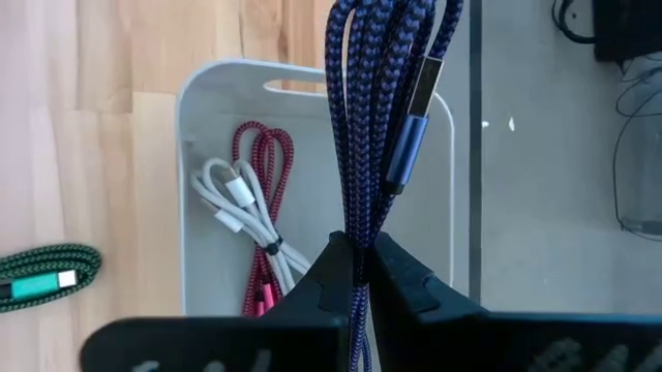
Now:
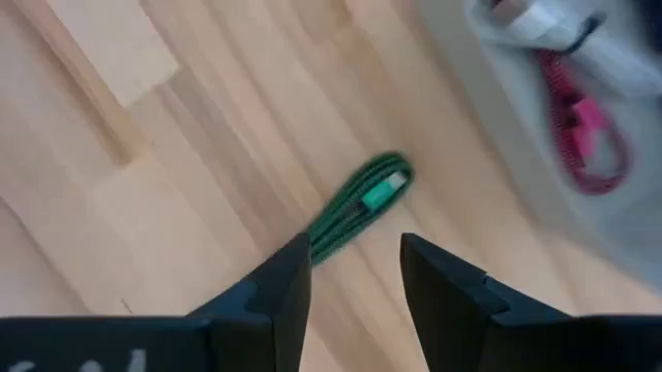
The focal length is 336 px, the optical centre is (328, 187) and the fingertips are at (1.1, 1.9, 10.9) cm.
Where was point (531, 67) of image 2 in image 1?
[249, 252]
